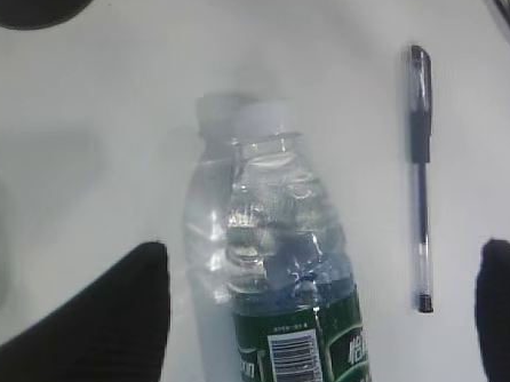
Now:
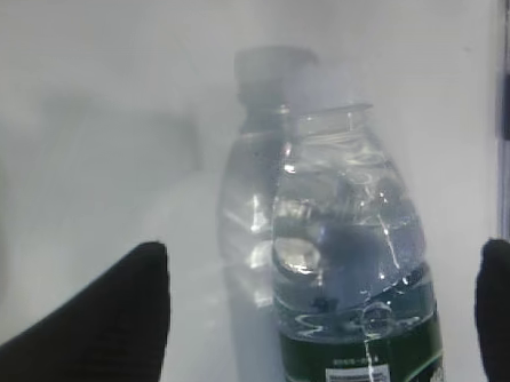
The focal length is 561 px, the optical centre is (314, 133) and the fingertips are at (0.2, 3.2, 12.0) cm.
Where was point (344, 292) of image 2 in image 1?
[281, 275]
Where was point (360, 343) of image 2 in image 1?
[293, 313]
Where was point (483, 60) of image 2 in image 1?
[391, 101]
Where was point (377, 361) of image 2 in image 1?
[307, 327]
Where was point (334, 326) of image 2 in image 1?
[273, 302]
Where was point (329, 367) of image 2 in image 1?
[271, 334]
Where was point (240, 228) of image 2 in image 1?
[201, 237]
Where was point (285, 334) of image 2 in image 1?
[236, 312]
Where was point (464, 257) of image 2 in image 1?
[384, 258]
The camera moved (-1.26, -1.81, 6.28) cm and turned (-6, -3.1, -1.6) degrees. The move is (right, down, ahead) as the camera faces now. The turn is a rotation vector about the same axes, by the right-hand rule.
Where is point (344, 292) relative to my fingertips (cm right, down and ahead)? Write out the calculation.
Same point in image 1: (281, 275)
Lens distortion: small
Corrected for the turn = (281, 275) rotated by (6, 3.1, 1.6) degrees = (309, 213)
Shift in y = 213 - 292 = -79 px
Pixels from centre = 213 - 133 = 80 px
Depth = (focal length × move down - pixels from centre × move ahead) / shift = (561 × (-1.81) - 80 × 6.28) / (-79) = (-1015.41 - 502.4) / (-79) = -1517.81 / (-79) = 19.2 cm
Right of the camera = (x - centre x) × depth / focal length = (344 - 314) × 19.2 / 561 = 1.0 cm
Down from the camera = (y - centre y) × depth / focal length = (292 - 133) × 19.2 / 561 = 5.4 cm
Offset = (right, down, depth) - fingertips = (1.0, 5.4, 19.2) - (0.2, 3.2, 12.0) = (0.8, 2.2, 7.2) cm
Between the fingers? no
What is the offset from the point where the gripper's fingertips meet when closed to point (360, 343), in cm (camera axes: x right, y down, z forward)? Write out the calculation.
Same point in image 1: (293, 313)
Lens distortion: small
Corrected for the turn = (293, 313) rotated by (6, 3.1, 1.6) degrees = (319, 250)
Shift in y = 250 - 343 = -93 px
Pixels from centre = 250 - 133 = 117 px
Depth = (focal length × move down - pixels from centre × move ahead) / shift = (561 × (-1.81) - 117 × 6.28) / (-93) = (-1015.41 - 734.76) / (-93) = -1750.17 / (-93) = 18.8 cm
Right of the camera = (x - centre x) × depth / focal length = (360 - 314) × 18.8 / 561 = 1.5 cm
Down from the camera = (y - centre y) × depth / focal length = (343 - 133) × 18.8 / 561 = 7.0 cm
Offset = (right, down, depth) - fingertips = (1.5, 7.0, 18.8) - (0.2, 3.2, 12.0) = (1.3, 3.8, 6.8) cm
Between the fingers? no
